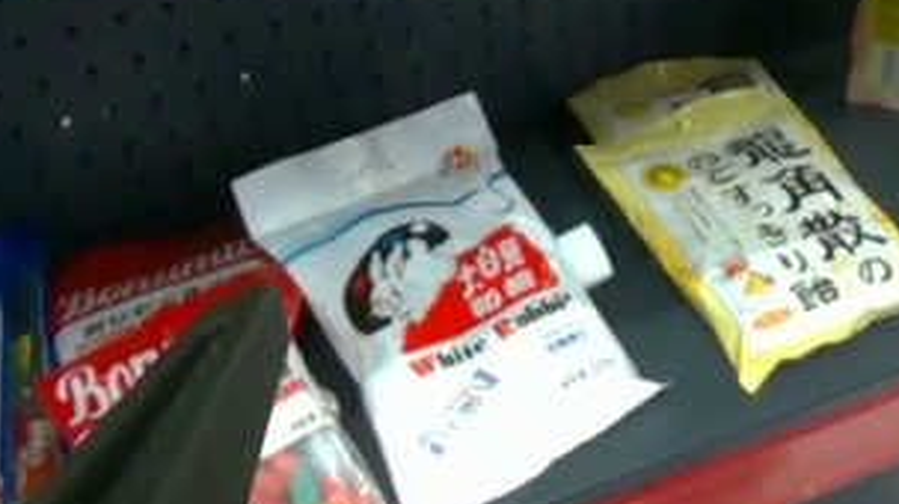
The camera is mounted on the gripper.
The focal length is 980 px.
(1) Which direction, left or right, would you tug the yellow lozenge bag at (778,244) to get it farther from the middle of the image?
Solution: right
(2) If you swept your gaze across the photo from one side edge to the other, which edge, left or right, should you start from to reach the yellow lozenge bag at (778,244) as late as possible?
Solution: left
